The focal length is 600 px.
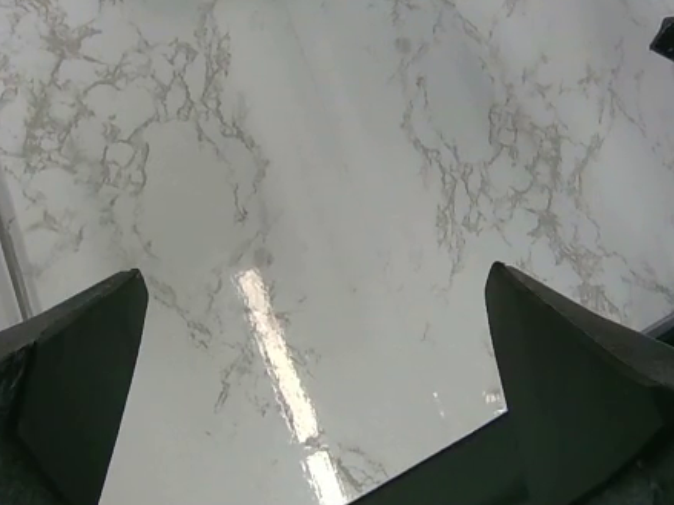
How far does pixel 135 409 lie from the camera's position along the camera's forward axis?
0.354 m

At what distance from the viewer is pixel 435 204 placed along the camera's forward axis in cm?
44.3

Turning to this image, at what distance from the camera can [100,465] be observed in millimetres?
124

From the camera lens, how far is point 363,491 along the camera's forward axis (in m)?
0.404

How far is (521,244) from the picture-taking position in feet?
1.543

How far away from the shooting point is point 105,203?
0.355 m

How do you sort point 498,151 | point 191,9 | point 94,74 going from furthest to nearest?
point 498,151 > point 191,9 > point 94,74

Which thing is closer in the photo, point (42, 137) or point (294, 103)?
point (42, 137)

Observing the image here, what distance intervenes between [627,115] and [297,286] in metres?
0.341

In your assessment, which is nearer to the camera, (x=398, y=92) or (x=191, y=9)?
(x=191, y=9)

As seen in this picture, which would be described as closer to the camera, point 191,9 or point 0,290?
point 0,290

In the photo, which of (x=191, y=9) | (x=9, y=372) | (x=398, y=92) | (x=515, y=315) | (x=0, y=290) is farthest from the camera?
(x=398, y=92)

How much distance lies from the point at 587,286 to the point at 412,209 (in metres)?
0.168

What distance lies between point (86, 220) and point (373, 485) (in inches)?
9.83

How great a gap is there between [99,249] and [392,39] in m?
0.257

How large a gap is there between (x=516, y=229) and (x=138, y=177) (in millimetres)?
282

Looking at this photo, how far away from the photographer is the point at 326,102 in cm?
41.6

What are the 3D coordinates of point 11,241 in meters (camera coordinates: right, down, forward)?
(-0.184, -0.006, 0.334)

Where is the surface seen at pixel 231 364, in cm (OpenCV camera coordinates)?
(-6.6, 6.9, 37.7)

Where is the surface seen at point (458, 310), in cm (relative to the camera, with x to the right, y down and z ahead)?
(8.8, 4.2, 44.3)

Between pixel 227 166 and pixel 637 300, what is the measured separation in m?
0.358

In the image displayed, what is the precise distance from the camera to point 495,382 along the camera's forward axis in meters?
0.450

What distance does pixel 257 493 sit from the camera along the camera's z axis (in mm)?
377
